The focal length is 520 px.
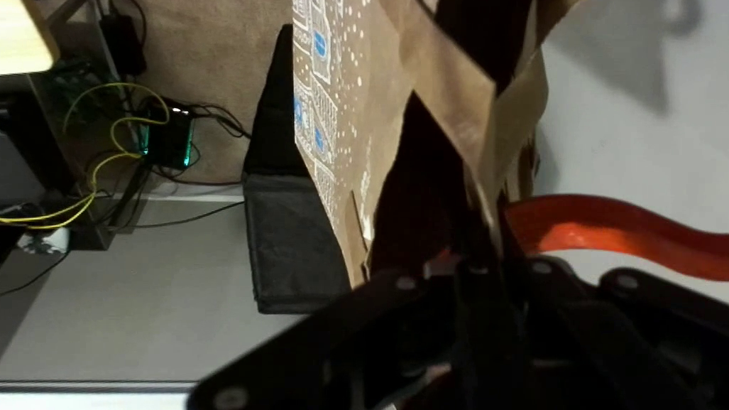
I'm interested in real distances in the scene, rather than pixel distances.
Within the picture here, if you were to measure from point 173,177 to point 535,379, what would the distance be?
2.134 metres

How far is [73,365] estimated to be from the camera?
58.62 inches

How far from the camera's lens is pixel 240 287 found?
1.737 metres

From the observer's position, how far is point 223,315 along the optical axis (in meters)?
1.652

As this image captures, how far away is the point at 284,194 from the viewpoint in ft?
3.780

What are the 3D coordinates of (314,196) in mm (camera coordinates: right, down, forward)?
(-111, -19, 1165)

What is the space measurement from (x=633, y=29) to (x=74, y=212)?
147.5cm

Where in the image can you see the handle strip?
(483, 179)

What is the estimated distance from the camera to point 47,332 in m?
1.557

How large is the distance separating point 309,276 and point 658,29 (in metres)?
0.941

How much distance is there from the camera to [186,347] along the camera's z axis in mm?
1556

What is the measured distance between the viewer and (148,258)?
1785mm

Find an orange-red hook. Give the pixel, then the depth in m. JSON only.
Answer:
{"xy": [643, 233], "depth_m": 0.191}

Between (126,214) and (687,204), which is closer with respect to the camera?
(687,204)

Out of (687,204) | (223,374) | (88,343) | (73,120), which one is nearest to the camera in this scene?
(223,374)

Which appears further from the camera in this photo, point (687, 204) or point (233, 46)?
point (233, 46)

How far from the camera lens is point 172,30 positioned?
5.512 feet

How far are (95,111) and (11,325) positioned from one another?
70.8 centimetres

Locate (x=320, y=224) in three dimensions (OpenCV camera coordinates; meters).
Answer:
(-0.103, 0.045, 1.237)
